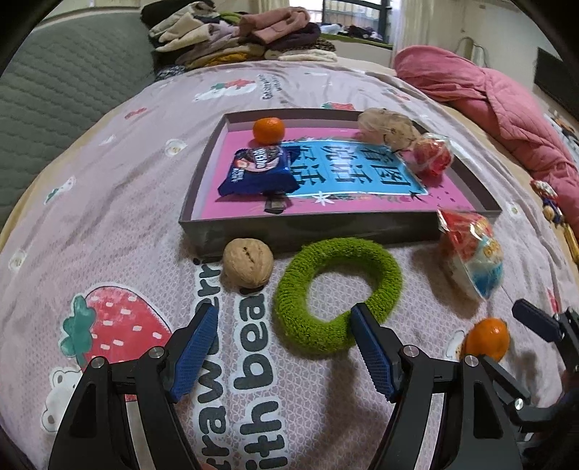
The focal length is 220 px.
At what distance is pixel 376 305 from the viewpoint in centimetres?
11.8

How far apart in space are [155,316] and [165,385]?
3.01 inches

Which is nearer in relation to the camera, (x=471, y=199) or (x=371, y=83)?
(x=471, y=199)

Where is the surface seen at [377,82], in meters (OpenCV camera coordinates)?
(0.278, -0.504, 0.498)

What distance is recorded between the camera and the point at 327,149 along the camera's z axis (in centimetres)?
24.4

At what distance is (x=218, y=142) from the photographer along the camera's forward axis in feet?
0.772

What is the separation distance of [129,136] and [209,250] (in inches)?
13.58

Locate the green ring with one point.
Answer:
(338,296)

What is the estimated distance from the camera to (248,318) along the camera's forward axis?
4.99 inches

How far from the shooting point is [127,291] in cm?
13.2

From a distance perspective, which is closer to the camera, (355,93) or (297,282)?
(297,282)

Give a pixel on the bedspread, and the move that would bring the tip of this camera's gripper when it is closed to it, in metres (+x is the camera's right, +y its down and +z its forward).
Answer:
(108,202), offset (-0.204, -0.087, 0.062)

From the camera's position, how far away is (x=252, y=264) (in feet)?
0.422

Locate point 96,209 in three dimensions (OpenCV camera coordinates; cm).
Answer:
(-22.0, -4.5, 18.6)

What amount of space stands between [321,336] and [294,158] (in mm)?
166

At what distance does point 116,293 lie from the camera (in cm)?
13.0

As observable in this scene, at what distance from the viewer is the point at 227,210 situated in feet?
0.588

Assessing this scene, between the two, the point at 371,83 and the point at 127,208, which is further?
the point at 371,83
